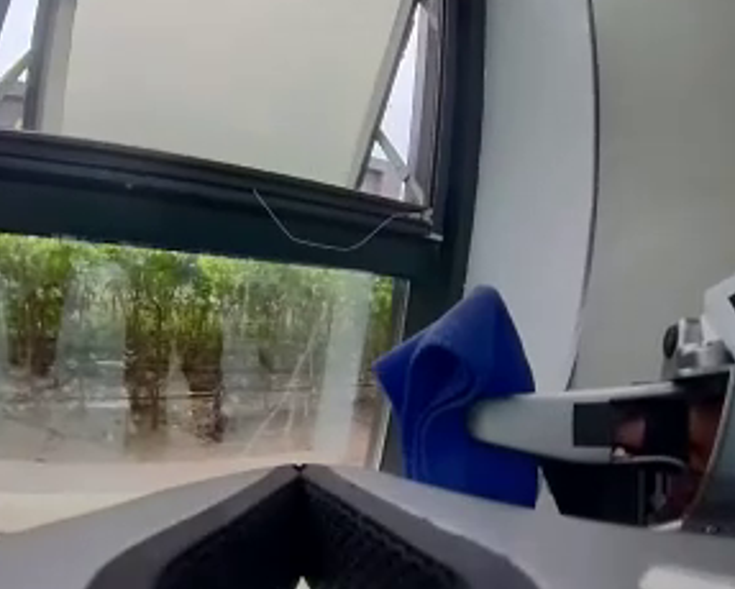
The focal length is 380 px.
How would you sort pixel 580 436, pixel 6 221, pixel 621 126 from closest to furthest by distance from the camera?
pixel 580 436
pixel 6 221
pixel 621 126

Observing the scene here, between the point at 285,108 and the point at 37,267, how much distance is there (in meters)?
0.611

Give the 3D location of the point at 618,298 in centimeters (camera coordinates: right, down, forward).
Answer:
(37.1, 0.7, 53.6)

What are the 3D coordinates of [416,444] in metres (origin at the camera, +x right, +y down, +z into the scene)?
(0.027, 0.080, 0.203)

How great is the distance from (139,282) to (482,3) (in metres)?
0.938

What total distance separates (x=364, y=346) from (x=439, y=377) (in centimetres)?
72.1

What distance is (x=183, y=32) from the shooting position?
64.1 centimetres

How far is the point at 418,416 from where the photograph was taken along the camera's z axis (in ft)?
0.664

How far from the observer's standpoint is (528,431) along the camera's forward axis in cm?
17.8

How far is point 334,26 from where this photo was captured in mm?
793

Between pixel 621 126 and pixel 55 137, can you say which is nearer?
pixel 55 137

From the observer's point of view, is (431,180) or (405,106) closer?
(431,180)

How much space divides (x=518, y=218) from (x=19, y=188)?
80.1cm

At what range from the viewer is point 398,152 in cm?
90.4

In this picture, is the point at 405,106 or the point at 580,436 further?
the point at 405,106

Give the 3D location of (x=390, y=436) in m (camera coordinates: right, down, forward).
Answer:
(0.059, 0.335, 0.890)

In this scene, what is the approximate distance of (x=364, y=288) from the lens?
2.862 feet

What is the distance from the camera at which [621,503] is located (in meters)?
0.165

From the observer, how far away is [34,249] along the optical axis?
500mm

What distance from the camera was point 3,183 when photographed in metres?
0.370

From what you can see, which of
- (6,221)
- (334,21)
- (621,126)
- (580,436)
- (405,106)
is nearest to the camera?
(580,436)

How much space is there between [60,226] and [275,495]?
1.751 ft

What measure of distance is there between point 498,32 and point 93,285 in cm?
95.3
